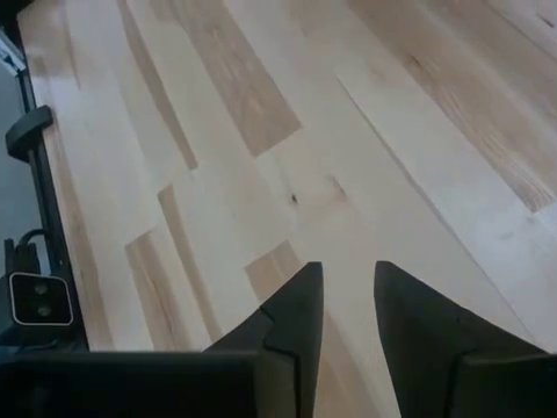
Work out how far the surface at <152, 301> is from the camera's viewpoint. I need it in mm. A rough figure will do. 297
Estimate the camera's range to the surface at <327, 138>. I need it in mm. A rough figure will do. 282
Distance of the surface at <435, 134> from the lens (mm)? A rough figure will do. 251
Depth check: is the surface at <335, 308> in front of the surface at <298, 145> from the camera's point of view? yes
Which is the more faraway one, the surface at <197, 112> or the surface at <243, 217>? surface at <197, 112>
